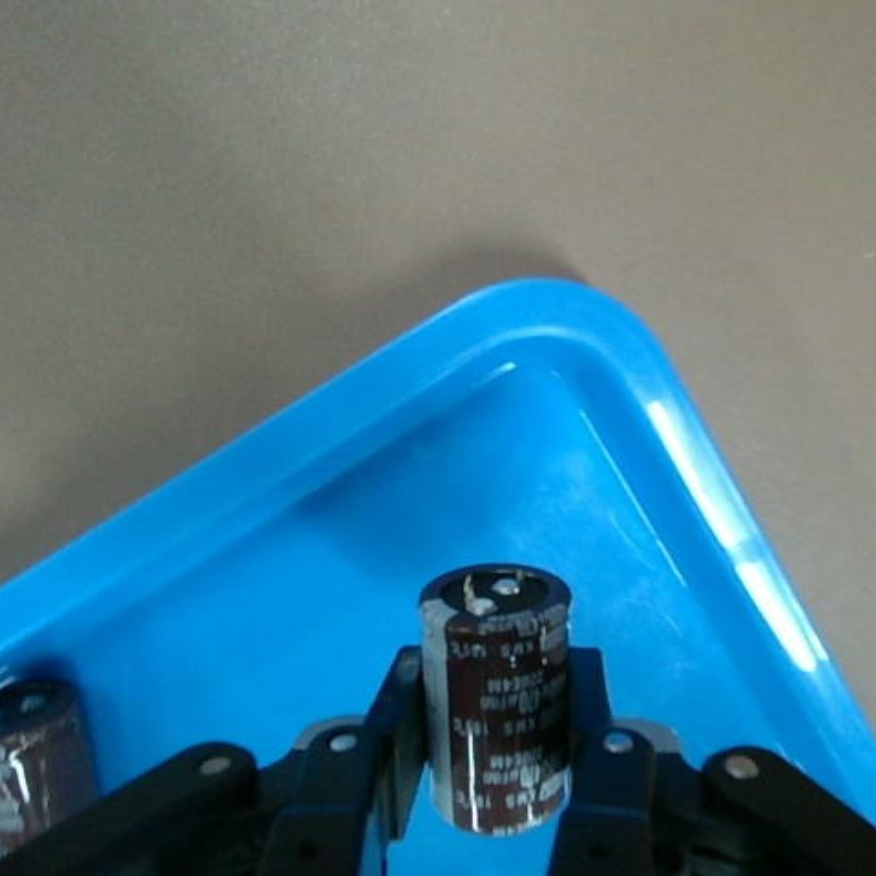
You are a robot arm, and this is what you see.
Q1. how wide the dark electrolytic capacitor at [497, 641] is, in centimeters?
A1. 2.7cm

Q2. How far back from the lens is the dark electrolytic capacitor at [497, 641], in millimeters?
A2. 126mm

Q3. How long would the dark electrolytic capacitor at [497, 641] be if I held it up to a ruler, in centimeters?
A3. 5.1cm

